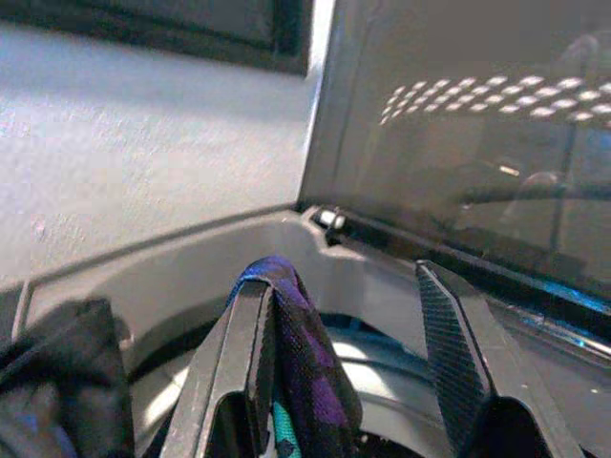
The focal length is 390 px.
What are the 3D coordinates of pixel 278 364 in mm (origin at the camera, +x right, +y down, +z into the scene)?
(-7, 35, 93)

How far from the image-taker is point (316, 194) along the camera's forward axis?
0.41 m

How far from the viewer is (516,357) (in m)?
0.07

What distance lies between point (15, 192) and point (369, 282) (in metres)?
0.34

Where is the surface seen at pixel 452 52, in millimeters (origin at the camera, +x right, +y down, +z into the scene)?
(114, -132, 299)

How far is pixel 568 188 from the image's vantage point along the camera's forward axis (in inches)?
10.41

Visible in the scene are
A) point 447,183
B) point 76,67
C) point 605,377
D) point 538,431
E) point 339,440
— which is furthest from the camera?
point 76,67

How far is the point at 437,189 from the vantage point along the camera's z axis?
331 mm

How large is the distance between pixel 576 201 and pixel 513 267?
6.2 cm

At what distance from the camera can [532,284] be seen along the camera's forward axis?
26.8cm

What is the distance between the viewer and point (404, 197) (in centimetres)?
35.3

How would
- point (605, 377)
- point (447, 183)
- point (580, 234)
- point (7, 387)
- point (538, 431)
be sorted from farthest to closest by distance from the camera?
1. point (447, 183)
2. point (580, 234)
3. point (605, 377)
4. point (7, 387)
5. point (538, 431)

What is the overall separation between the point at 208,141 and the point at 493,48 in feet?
1.11

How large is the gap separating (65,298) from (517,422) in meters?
0.27

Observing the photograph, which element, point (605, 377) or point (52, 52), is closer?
point (605, 377)

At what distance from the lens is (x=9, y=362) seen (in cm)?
19.6

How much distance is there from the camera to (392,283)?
1.089 ft

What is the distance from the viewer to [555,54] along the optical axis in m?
0.25

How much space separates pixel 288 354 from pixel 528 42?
0.912 feet

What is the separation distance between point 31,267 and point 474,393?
1.468ft

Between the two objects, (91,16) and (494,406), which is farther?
(91,16)

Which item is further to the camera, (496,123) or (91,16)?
(91,16)

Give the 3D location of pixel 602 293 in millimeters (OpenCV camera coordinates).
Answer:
(201, 48, 260)
